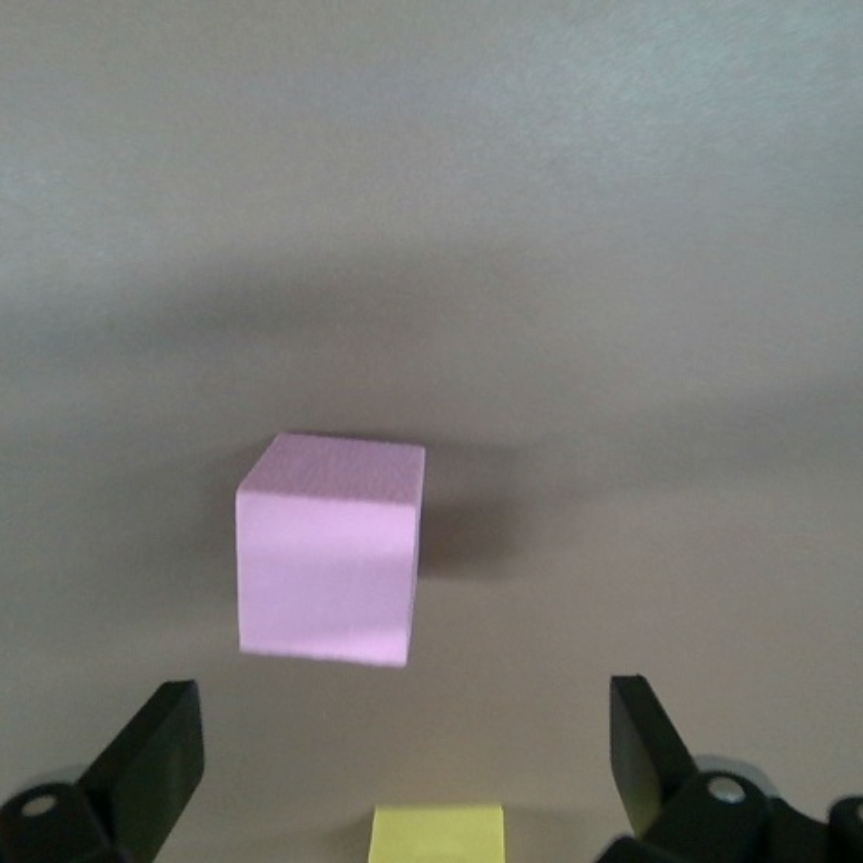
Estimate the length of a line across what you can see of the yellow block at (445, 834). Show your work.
Actual size ≈ 6.3 cm
Opposite edges: (371, 834), (504, 834)
Size in the image = 504 − 371 = 133 px
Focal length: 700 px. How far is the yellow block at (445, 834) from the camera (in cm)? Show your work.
Depth = focal length × actual size ÷ size in the image = 700 × 6.3 ÷ 133 = 33.2 cm
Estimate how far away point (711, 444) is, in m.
0.275
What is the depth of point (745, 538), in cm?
28.8
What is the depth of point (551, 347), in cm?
26.3
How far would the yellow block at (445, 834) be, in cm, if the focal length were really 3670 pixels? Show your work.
Depth = focal length × actual size ÷ size in the image = 3670 × 6.3 ÷ 133 = 173.8 cm
